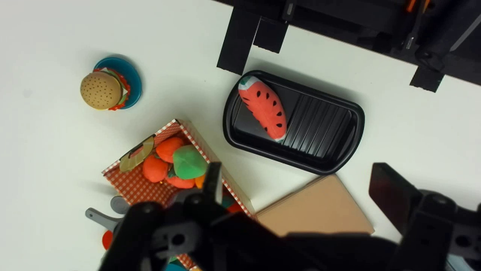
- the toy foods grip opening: 5.6cm
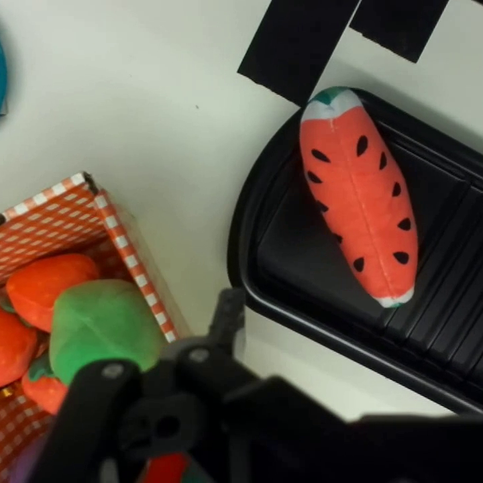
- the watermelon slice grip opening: 5.3cm
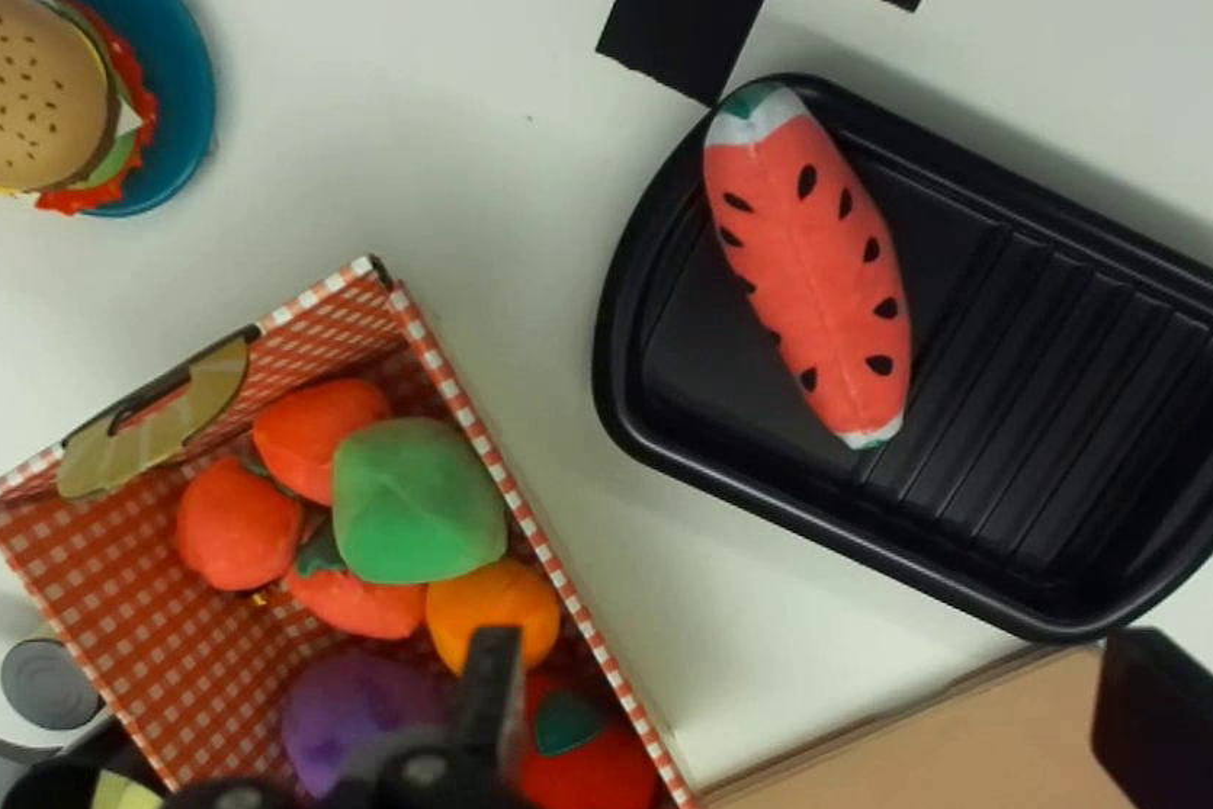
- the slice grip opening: 5.4cm
